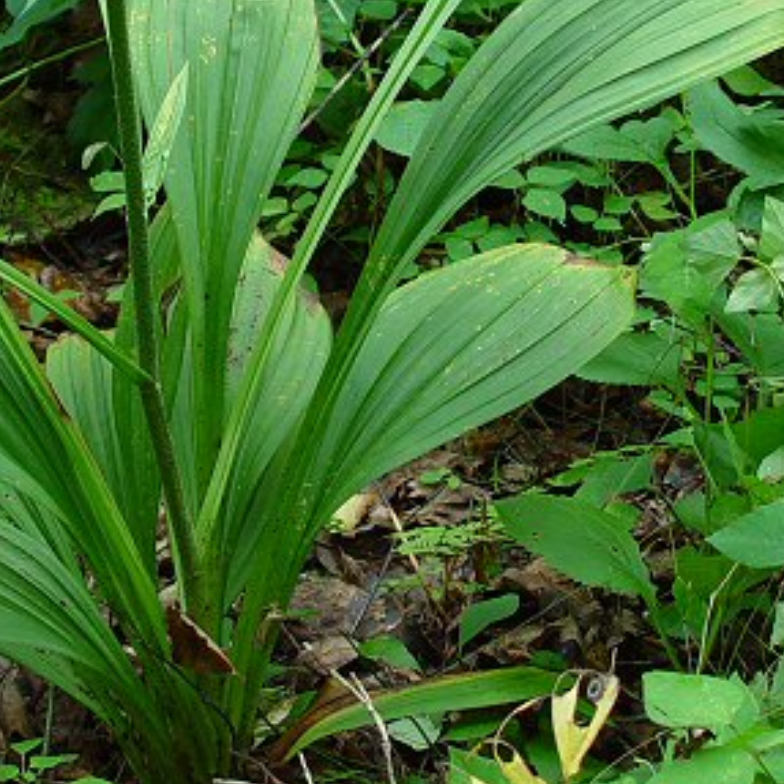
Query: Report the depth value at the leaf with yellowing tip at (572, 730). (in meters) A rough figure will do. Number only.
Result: 0.9
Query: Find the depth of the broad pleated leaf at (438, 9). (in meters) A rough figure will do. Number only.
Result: 1.2
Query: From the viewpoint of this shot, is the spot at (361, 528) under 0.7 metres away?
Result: nope
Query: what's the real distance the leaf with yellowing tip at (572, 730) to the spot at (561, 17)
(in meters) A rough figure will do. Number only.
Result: 0.4
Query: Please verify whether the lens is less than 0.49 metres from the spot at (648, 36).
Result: nope
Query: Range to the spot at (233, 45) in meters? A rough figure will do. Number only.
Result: 1.3
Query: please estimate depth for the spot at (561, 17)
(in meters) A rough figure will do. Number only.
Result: 1.2
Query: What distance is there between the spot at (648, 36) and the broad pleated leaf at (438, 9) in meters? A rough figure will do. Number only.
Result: 0.1
